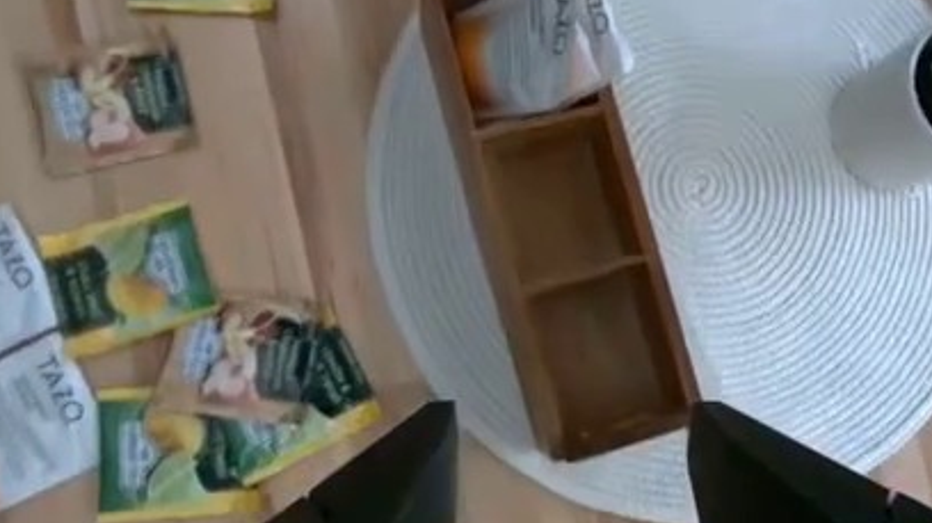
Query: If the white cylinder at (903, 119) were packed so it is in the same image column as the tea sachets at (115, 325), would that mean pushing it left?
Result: yes
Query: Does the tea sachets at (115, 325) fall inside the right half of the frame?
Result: no
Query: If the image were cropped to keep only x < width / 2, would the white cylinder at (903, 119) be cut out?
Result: yes
